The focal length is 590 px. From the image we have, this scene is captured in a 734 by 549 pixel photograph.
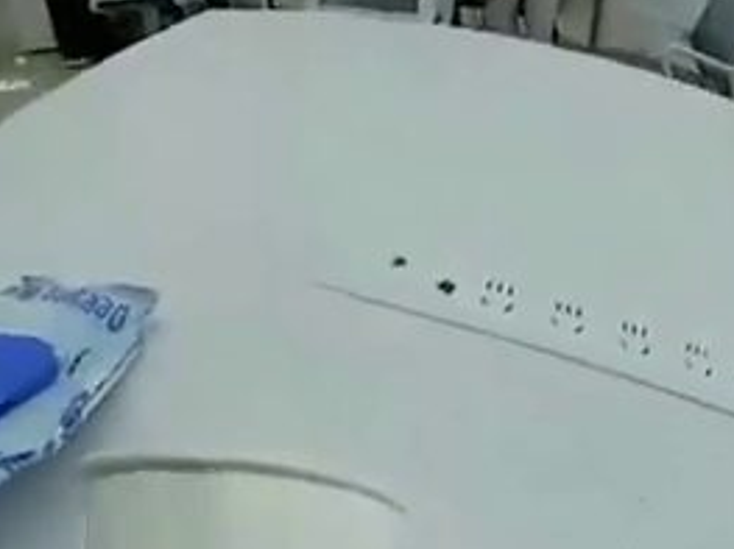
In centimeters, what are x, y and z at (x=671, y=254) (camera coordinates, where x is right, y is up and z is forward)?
(21.3, 2.1, 37.2)

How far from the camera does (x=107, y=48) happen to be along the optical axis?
293.9cm

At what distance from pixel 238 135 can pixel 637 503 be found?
1.308ft

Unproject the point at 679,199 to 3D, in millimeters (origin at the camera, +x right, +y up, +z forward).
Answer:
(261, 70, 438)

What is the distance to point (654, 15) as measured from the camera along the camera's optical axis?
2147 mm

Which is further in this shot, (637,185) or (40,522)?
(637,185)

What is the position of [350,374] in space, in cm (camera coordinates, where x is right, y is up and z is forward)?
(-0.7, -4.6, 27.2)

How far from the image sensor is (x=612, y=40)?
2.332 m

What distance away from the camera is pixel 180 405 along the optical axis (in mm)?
252

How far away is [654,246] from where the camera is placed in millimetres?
378

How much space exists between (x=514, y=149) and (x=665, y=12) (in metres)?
2.281

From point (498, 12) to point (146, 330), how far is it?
2330 mm

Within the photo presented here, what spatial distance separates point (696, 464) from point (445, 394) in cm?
13.1

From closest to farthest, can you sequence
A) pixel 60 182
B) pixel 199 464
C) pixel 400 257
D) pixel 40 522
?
pixel 199 464 → pixel 40 522 → pixel 400 257 → pixel 60 182

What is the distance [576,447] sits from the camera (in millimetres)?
246

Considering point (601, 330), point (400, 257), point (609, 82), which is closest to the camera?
point (601, 330)

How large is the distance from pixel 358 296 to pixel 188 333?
0.092 metres

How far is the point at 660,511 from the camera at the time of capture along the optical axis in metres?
0.220

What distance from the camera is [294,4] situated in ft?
11.865

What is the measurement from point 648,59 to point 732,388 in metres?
2.441

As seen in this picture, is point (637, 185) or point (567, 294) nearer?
point (567, 294)

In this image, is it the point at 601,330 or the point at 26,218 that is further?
the point at 26,218

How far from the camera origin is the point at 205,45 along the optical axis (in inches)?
27.80
